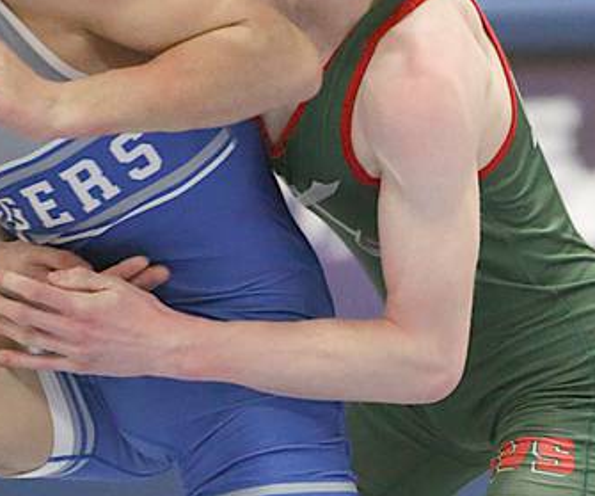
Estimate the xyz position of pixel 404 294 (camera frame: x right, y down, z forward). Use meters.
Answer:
(0.12, 0.05, 5.56)

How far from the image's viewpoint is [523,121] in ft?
20.0

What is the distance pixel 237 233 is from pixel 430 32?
39cm

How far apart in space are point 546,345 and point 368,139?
21.2 inches

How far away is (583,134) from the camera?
35.3 feet

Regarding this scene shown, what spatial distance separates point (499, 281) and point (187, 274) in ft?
1.31

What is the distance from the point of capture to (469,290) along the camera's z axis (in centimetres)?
560

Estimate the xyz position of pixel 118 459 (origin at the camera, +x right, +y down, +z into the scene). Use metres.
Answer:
(-0.21, 0.25, 6.08)

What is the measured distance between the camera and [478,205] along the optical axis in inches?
225

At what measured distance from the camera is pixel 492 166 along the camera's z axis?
5961mm

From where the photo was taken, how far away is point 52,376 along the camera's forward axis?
5.95 m

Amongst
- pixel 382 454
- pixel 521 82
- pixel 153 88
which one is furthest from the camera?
pixel 521 82

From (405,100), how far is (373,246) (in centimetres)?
48

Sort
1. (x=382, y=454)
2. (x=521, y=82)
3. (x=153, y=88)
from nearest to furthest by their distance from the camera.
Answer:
(x=153, y=88) < (x=382, y=454) < (x=521, y=82)

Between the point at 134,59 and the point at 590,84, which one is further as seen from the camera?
the point at 590,84

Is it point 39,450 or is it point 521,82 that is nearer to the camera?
point 39,450

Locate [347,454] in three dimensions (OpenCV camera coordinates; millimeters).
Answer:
(58, 241, 5943)

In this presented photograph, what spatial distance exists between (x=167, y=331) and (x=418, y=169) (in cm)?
33

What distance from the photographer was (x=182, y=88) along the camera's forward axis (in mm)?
5405

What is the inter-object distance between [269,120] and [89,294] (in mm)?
452

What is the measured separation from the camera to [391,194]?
555 cm

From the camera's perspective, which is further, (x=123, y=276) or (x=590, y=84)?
(x=590, y=84)

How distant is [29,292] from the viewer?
18.4ft
